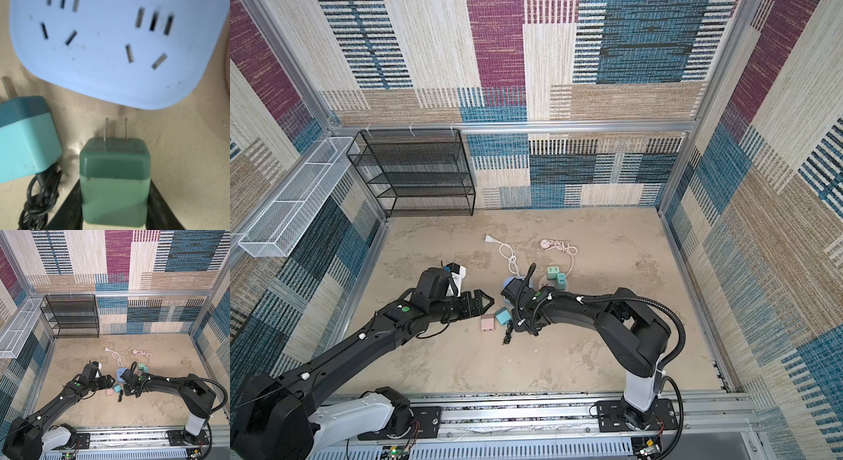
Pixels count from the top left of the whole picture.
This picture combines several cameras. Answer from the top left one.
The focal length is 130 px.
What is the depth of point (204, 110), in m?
0.09
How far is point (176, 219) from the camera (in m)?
0.06
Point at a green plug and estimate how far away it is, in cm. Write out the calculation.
Pixel: (114, 179)
Edges: (79, 172), (150, 172)
Size in pixels = 150 - 79 = 71 px
Physical size ≈ 3.9 cm
Depth = focal length × physical size / size in pixels = 130 × 3.9 / 71 = 7.1 cm
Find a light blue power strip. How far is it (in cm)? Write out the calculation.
Pixel: (117, 52)
Edges: (16, 54), (211, 54)
Size in pixels = 211 - 16 = 195 px
Physical size ≈ 9.2 cm
Depth = focal length × physical size / size in pixels = 130 × 9.2 / 195 = 6.1 cm
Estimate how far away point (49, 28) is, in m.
0.06
